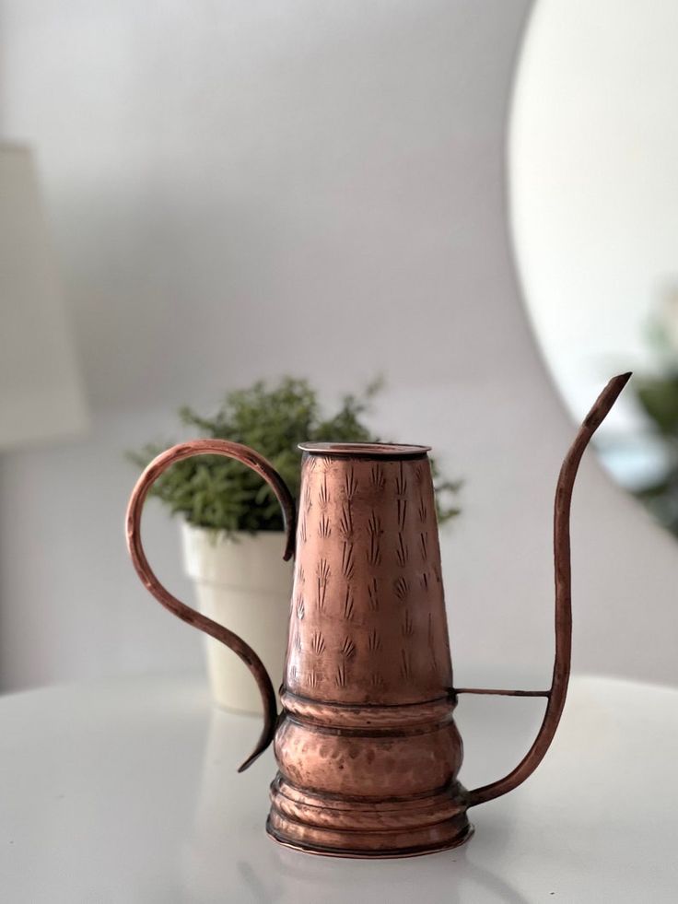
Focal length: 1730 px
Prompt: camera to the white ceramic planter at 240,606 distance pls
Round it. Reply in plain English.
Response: Close to 1.20 metres.

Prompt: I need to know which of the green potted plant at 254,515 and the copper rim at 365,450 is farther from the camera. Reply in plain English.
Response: The green potted plant, by depth.

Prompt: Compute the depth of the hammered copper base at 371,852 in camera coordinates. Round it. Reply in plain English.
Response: Estimated at 0.91 metres.

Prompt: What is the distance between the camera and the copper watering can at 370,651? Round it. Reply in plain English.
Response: Its depth is about 0.90 metres.

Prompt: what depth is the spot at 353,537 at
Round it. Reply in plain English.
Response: 0.91 metres from the camera.

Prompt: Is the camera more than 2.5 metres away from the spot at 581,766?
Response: no

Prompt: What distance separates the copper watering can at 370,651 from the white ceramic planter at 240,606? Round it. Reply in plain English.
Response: Roughly 0.31 metres.

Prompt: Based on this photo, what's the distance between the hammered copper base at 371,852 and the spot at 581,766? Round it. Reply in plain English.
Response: Somewhere around 0.23 metres.

